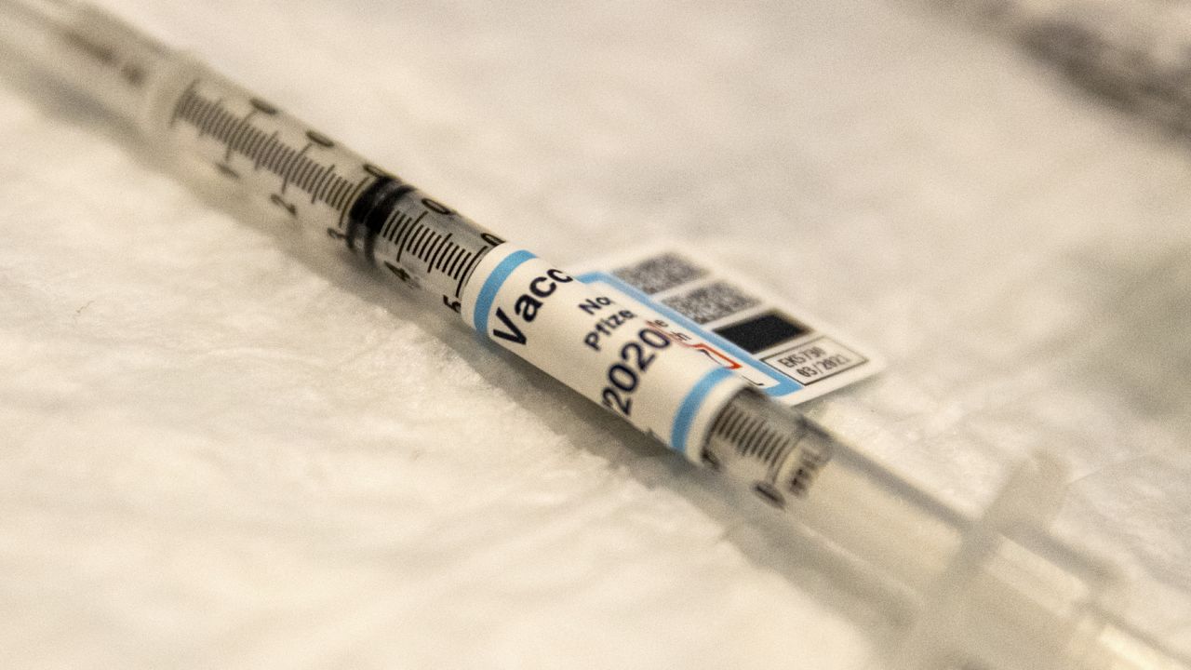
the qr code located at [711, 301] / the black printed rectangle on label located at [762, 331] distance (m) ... 0.005
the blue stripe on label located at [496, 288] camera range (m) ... 0.126
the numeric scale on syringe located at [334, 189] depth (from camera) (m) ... 0.135
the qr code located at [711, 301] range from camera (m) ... 0.138
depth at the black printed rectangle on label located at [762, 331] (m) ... 0.135
